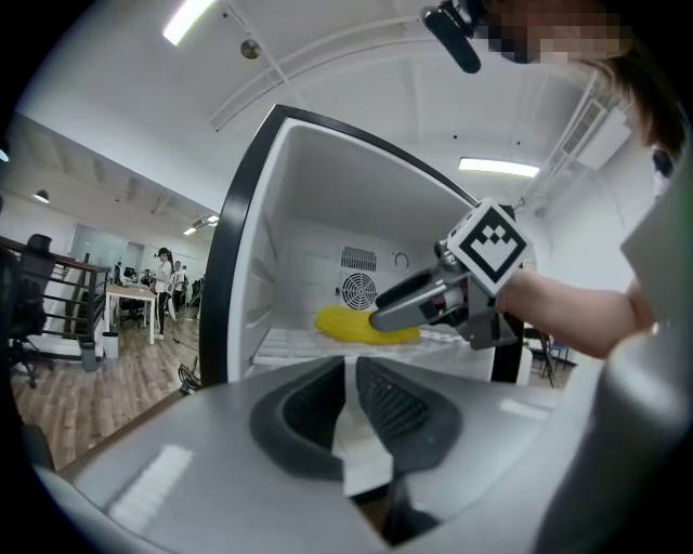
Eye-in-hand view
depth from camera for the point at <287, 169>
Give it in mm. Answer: 167 mm from the camera.
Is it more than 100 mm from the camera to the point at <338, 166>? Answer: yes
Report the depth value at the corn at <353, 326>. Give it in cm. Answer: It's 22.8 cm away.
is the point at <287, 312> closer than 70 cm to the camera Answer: yes
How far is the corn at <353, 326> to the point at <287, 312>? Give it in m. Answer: ~0.147 m
